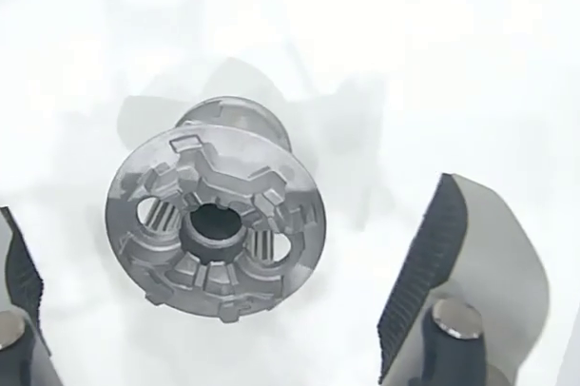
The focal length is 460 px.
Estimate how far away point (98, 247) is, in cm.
18.5
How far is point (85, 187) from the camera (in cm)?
17.4
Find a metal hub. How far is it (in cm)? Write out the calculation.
Position in the image: (203, 172)
Edge pixels: (133, 279), (297, 160)
Size in the image = √((297 − 133)² + (279 − 160)²) = 203 px
True size ≈ 5.3 cm
Depth = focal length × true size ÷ size in the image = 460 × 5.3 ÷ 203 = 12.0 cm
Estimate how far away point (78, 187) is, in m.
0.17
